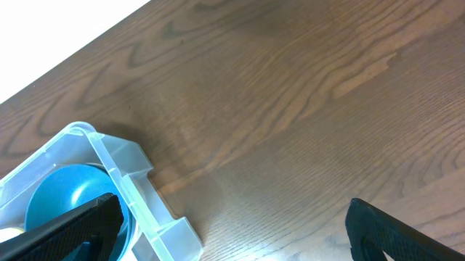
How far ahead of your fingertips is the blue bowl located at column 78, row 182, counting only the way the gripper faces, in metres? 0.245 m
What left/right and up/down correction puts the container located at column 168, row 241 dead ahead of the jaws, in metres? 0.084 m left, then 0.200 m down
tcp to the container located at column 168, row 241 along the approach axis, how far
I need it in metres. 0.154 m
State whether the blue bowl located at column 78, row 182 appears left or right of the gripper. Left
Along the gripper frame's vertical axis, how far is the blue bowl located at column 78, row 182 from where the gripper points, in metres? 0.172 m down
